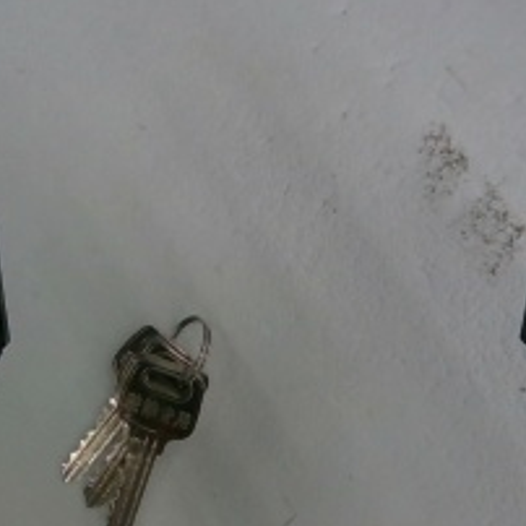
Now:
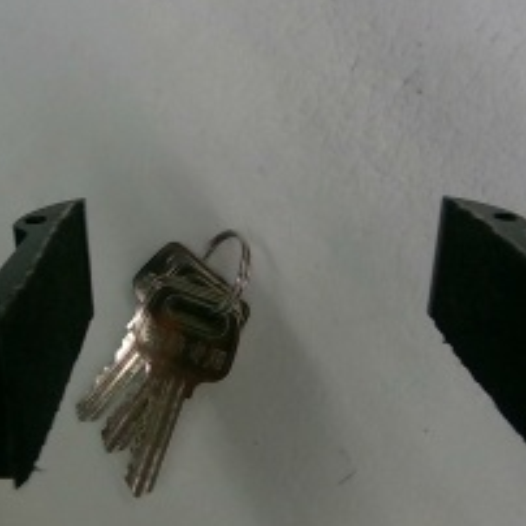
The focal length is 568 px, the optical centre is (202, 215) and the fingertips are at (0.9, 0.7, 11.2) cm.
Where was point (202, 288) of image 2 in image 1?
[171, 362]
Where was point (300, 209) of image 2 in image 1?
[248, 299]
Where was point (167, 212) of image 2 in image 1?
[142, 301]
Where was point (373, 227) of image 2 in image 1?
[304, 314]
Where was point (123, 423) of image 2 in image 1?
[104, 480]
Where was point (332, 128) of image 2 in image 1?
[271, 237]
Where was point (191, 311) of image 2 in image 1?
[162, 381]
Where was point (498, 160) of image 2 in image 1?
[394, 262]
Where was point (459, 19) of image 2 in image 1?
[361, 158]
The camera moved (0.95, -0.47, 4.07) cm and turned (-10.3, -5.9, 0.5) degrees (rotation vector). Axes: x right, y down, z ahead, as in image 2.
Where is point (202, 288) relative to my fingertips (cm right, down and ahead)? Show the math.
In image 1: (171, 362)
Lens distortion: small
With the camera's turn undone = (171, 362) rotated by (10.3, 5.9, -0.5) degrees = (231, 257)
Parallax in y = 257 − 288 = -31 px
Pixels from centre = 257 − 215 = 42 px
Depth = (focal length × move down − pixels from centre × move ahead) / parallax = (568 × (-0.47) − 42 × 4.07) / (-31) = (-266.96 − 170.94) / (-31) = -437.9 / (-31) = 14.1 cm
Right of the camera = (x − centre x) × depth / focal length = (202 − 202) × 14.1 / 568 = 0.0 cm
Down from the camera = (y − centre y) × depth / focal length = (288 − 215) × 14.1 / 568 = 1.8 cm
Offset = (right, down, depth) − fingertips = (0.0, 1.8, 14.1) − (0.9, 0.7, 11.2) = (-0.9, 1.1, 2.9) cm
Would the fingertips close on that exact spot? no
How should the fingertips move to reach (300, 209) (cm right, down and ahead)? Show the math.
In image 1: (248, 299)
Lens distortion: small
With the camera's turn undone = (248, 299) rotated by (10.3, 5.9, -0.5) degrees = (307, 196)
Parallax in y = 196 − 209 = -13 px
Pixels from centre = 196 − 215 = -19 px
Depth = (focal length × move down − pixels from centre × move ahead) / parallax = (568 × (-0.47) − (-19) × 4.07) / (-13) = (-266.96 − (-77.33)) / (-13) = -189.63 / (-13) = 14.6 cm
Right of the camera = (x − centre x) × depth / focal length = (300 − 202) × 14.6 / 568 = 2.5 cm
Down from the camera = (y − centre y) × depth / focal length = (209 − 215) × 14.6 / 568 = -0.2 cm
Offset = (right, down, depth) − fingertips = (2.5, -0.2, 14.6) − (0.9, 0.7, 11.2) = (1.6, -0.9, 3.4) cm
Would the fingertips close on that exact spot? no
